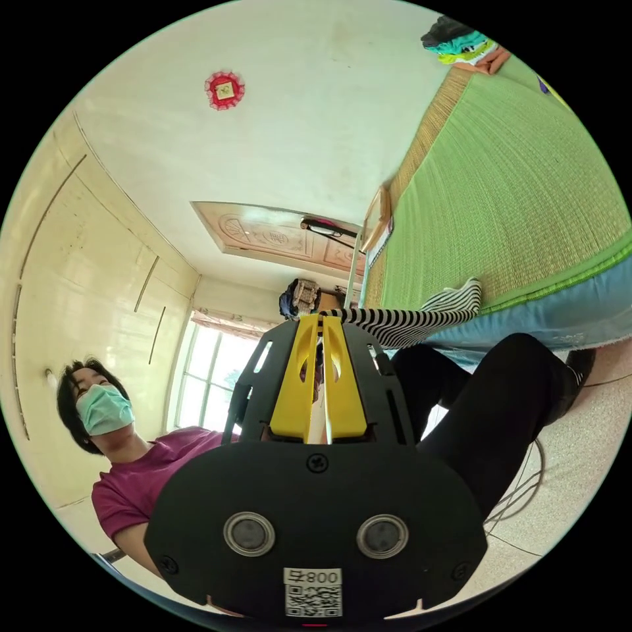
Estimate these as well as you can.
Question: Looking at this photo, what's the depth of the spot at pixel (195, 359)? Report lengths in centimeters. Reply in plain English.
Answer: In this image, the depth of the spot at pixel (195, 359) is roughly 365.8 centimeters.

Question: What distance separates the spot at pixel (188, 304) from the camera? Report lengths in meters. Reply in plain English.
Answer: Seen from the camera, the spot at pixel (188, 304) lies at a depth of 3.459 meters.

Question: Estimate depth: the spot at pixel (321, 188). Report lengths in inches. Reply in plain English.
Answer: In camera coordinates, the spot at pixel (321, 188) has a depth of 49.0 inches.

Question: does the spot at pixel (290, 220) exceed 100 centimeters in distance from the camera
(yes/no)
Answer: Yes

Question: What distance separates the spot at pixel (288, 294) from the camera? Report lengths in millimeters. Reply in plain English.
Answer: The z-distance from the camera to the spot at pixel (288, 294) is 2878 millimeters.

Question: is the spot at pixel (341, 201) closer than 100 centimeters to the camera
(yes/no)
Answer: No

